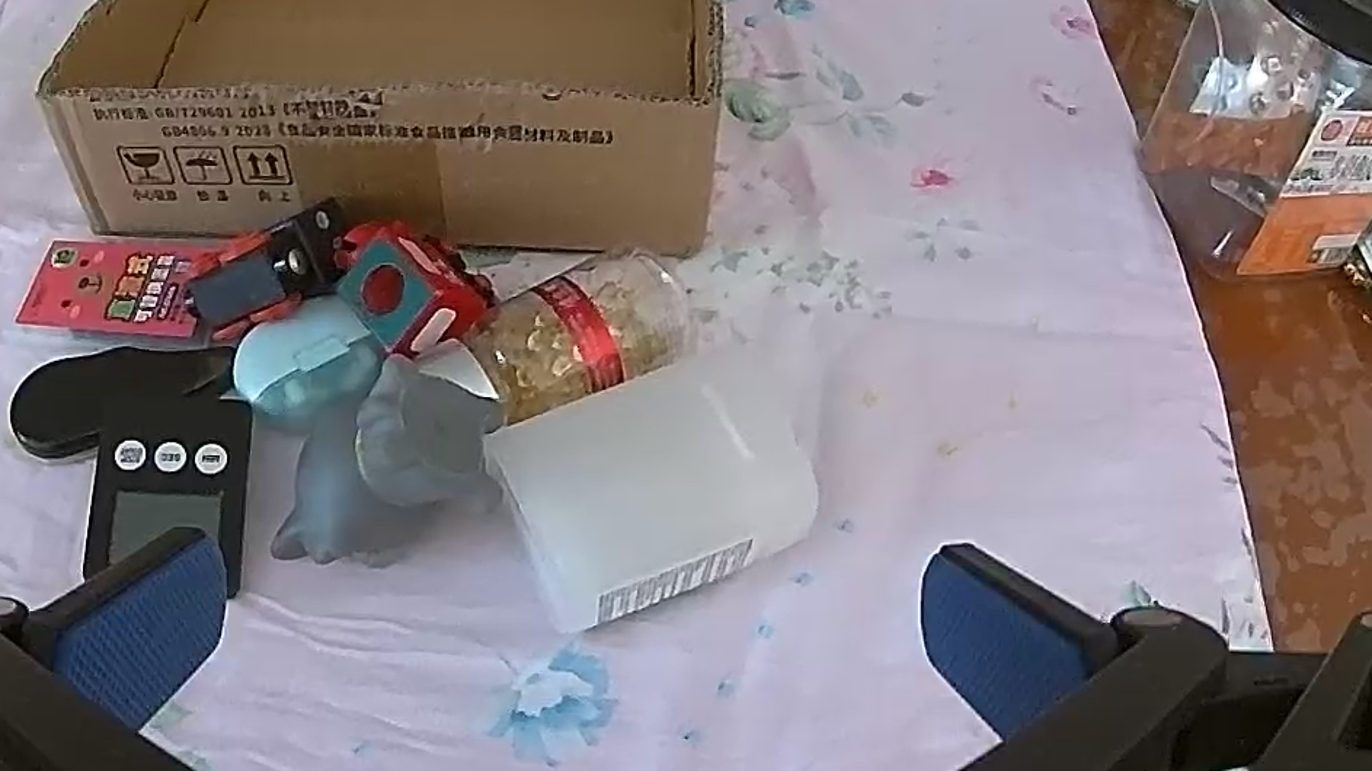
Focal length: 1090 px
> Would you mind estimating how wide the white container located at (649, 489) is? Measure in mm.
about 86 mm
